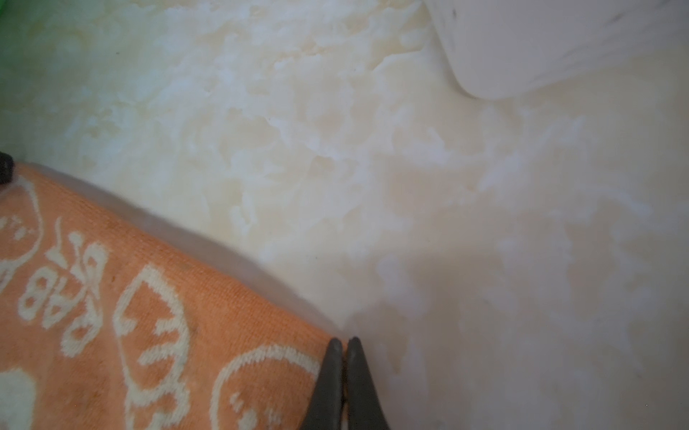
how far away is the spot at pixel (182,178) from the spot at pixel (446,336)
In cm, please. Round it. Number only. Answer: 14
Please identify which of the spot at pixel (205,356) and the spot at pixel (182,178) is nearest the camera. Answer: spot at pixel (205,356)
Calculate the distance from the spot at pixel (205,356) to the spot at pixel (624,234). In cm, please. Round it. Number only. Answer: 17
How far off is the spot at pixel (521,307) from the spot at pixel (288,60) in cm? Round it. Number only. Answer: 15
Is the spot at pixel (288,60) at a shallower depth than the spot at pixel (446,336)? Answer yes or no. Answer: No
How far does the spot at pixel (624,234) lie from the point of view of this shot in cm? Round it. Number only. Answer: 9
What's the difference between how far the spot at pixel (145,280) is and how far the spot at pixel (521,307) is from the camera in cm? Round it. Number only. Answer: 2
